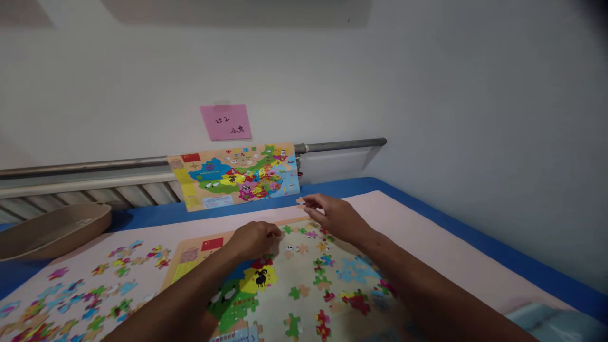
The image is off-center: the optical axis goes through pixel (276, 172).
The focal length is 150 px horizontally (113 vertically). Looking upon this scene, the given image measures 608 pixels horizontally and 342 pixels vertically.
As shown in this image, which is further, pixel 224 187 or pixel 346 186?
pixel 346 186

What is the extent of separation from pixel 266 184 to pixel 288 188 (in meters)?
0.09

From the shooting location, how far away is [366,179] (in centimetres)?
64.0

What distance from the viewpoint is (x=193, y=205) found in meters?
0.54

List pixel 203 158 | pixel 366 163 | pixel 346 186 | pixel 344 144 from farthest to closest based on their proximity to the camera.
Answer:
1. pixel 366 163
2. pixel 346 186
3. pixel 344 144
4. pixel 203 158

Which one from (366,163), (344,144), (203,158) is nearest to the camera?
(203,158)

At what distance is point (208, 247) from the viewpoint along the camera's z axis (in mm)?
388

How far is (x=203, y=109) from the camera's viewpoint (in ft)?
1.56

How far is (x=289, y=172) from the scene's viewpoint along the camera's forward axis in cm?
57.1

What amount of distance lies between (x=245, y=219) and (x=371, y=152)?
2.223ft

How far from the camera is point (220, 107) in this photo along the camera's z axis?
47.6 centimetres

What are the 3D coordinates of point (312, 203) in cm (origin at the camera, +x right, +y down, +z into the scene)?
(8.5, 9.9, 35.8)

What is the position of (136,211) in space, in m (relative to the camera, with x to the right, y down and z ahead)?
(-0.529, 0.198, 0.565)

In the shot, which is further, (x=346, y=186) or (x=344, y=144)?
(x=346, y=186)

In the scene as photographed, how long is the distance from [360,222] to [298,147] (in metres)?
0.38

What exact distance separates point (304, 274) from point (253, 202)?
0.34 m

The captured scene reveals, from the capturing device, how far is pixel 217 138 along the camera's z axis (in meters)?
0.53

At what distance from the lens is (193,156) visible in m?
0.49

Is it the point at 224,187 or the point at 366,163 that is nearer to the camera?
the point at 224,187

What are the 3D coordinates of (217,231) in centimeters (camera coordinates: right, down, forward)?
(-17.2, 22.8, 43.3)

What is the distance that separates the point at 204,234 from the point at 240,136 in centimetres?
43.4

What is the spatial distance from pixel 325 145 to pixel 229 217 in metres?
0.48

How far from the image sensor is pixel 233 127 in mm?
521
